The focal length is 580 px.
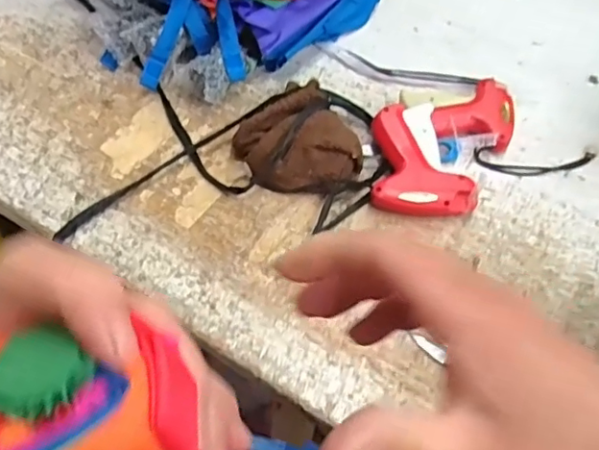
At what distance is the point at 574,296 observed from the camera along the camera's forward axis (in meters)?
0.526

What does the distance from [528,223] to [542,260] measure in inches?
1.72

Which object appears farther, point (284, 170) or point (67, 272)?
point (284, 170)

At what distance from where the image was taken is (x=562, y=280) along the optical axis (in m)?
0.536

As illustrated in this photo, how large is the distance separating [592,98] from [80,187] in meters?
0.594

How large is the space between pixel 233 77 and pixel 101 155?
0.167 metres

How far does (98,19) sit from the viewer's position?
69.2 centimetres

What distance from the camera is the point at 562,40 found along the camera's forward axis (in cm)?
77.2

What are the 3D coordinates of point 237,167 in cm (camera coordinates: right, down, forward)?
(-6.4, -5.9, 60.4)

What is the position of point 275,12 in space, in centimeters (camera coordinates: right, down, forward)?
(-2.8, -24.3, 66.9)

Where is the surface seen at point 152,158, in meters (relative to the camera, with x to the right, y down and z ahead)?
(-0.154, -0.070, 0.608)

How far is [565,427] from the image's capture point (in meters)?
0.174

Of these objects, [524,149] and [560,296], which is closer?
[560,296]

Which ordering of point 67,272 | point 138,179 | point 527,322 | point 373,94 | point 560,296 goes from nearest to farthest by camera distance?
1. point 67,272
2. point 527,322
3. point 560,296
4. point 138,179
5. point 373,94

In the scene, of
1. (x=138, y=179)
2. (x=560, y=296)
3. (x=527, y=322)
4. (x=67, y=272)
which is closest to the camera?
(x=67, y=272)

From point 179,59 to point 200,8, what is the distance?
6.5cm

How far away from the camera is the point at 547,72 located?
0.730m

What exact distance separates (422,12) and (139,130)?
41.7cm

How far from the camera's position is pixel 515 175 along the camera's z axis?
2.019ft

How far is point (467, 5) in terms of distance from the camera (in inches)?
31.77

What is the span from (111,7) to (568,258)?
0.579 metres

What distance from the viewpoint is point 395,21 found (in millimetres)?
776

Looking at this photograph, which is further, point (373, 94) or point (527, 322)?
point (373, 94)
